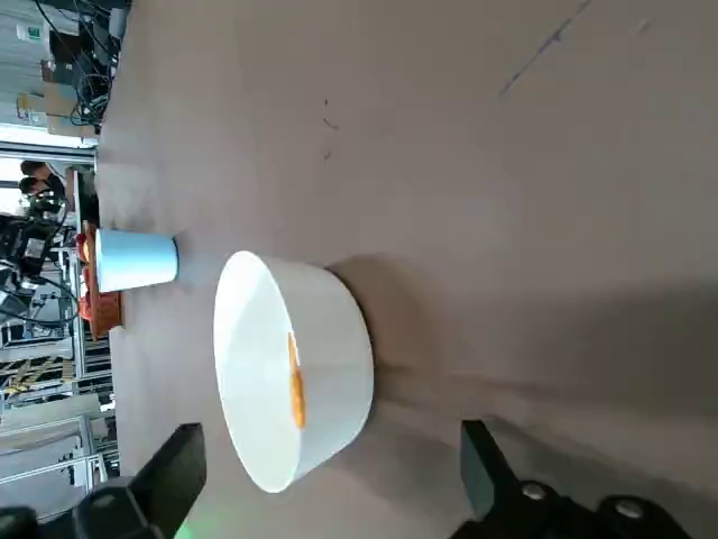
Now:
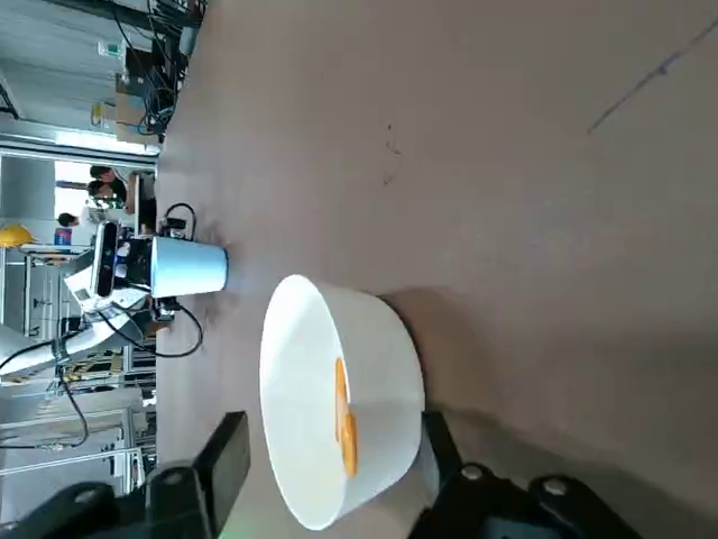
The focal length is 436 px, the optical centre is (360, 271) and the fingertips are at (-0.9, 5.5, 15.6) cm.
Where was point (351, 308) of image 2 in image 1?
[299, 281]
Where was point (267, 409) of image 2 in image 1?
[224, 392]
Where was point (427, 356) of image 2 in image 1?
[374, 322]
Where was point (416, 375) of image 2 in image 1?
[364, 341]
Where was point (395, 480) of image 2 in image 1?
[348, 441]
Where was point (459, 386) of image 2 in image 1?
[403, 347]
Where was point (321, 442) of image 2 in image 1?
[278, 417]
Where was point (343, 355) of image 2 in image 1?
[293, 329]
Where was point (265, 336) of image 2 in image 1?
[216, 317]
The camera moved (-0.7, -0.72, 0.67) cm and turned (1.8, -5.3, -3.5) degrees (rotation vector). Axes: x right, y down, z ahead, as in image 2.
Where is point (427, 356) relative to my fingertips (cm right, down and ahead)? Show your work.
Match in image 1: (374, 322)
Lens distortion: small
Without the rotation = (374, 322) rotated by (-1.8, 5.3, 3.5) degrees = (411, 338)
Parallax in y = 338 - 356 = -18 px
Pixels from centre = 338 - 271 = 67 px
Depth = (focal length · move down - pixels from centre · move ahead) / parallax = (436 · (-0.72) - 67 · 0.67) / (-18) = (-313.92 - 44.89) / (-18) = -358.81 / (-18) = 19.9 cm
Right of the camera = (x - centre x) · depth / focal length = (427 - 360) · 19.9 / 436 = 3.1 cm
Down from the camera = (y - centre y) · depth / focal length = (356 - 271) · 19.9 / 436 = 3.9 cm
From the fingertips = (right, down, depth) - fingertips = (3.1, 3.9, 19.9) - (-0.9, 5.5, 15.6) = (4.0, -1.6, 4.3) cm
Between the fingers? no
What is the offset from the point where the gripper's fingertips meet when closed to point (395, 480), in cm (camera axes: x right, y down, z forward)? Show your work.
Match in image 1: (348, 441)
Lens distortion: small
Without the rotation = (348, 441) rotated by (-1.8, 5.3, 3.5) degrees = (378, 457)
Parallax in y = 457 - 480 = -23 px
Pixels from centre = 457 - 271 = 186 px
Depth = (focal length · move down - pixels from centre · move ahead) / parallax = (436 · (-0.72) - 186 · 0.67) / (-23) = (-313.92 - 124.62) / (-23) = -438.54 / (-23) = 19.1 cm
Right of the camera = (x - centre x) · depth / focal length = (395 - 360) · 19.1 / 436 = 1.5 cm
Down from the camera = (y - centre y) · depth / focal length = (480 - 271) · 19.1 / 436 = 9.2 cm
From the fingertips = (right, down, depth) - fingertips = (1.5, 9.2, 19.1) - (-0.9, 5.5, 15.6) = (2.4, 3.7, 3.5) cm
Between the fingers? no
